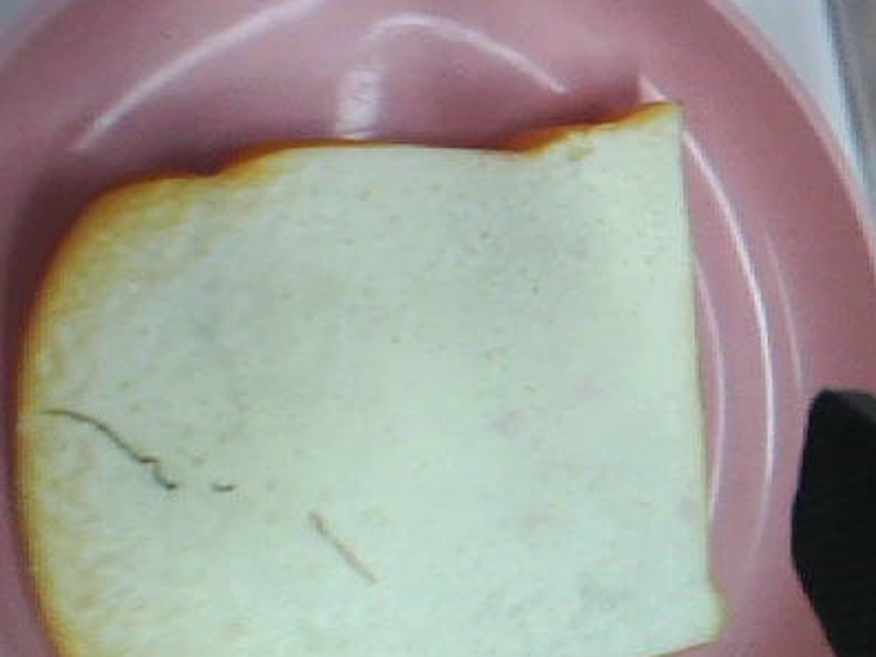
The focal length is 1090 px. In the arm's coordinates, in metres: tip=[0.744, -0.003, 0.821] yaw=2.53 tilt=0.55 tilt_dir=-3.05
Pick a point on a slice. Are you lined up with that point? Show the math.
Slice: pixel (374, 434)
Where the gripper would land: (204, 380)
Offset right in the image ≈ 0.030 m
Offset up in the image ≈ -0.011 m
Image right, in the arm's axes = (cos(yaw), sin(yaw)) = (cos(2.53), sin(2.53)) = (-0.819, 0.574)
Image up, in the arm's axes = (-sin(yaw), cos(yaw)) = (-0.574, -0.819)
Move = offset right × image right + offset up × image up = 0.030 × (-0.819, 0.574) + (-0.011) × (-0.574, -0.819) = (-0.018, 0.026) m
Goal = tip + move = (0.744, -0.003) + (-0.018, 0.026) = (0.726, 0.023) m
Distance to move = √((-0.018)² + 0.026²) = 0.032 m
Lined up (within 0.02 m)? 0.032 ≥ 0.02, so no
